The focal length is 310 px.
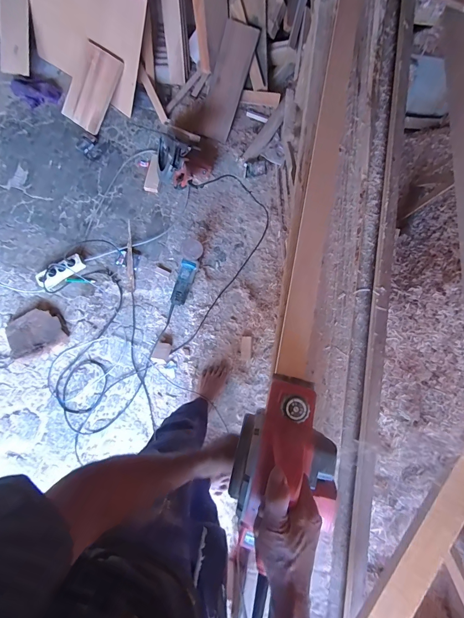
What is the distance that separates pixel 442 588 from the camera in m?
1.03

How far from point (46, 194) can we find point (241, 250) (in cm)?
93.2

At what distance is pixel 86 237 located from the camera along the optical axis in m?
1.37

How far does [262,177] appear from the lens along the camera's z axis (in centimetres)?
142.8

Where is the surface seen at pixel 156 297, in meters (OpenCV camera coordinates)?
(-0.322, -0.048, 1.325)

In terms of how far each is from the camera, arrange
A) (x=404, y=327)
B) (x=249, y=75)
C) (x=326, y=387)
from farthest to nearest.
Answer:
(x=249, y=75) → (x=404, y=327) → (x=326, y=387)

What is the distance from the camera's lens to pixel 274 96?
4.594ft

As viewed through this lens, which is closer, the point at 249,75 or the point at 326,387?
the point at 326,387

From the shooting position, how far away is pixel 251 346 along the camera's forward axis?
1.25 metres

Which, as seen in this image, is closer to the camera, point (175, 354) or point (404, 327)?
point (404, 327)

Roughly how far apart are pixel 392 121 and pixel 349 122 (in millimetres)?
192

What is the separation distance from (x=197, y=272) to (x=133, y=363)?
0.46 metres

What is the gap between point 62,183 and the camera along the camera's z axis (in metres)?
1.44

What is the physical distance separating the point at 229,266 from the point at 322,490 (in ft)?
3.34

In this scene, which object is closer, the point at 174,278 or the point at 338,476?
the point at 338,476

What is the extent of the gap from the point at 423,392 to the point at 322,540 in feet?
2.35

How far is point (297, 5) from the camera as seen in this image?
54.04 inches

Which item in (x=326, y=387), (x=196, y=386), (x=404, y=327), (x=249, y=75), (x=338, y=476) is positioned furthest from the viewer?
(x=249, y=75)

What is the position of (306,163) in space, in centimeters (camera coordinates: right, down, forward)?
(16.3, -32.0, 68.2)

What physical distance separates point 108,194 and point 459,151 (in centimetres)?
131.2

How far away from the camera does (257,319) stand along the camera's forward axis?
1.27m

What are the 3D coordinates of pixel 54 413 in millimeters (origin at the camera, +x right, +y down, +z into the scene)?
(-704, 414, 1232)

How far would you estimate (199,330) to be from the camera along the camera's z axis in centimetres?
127.5
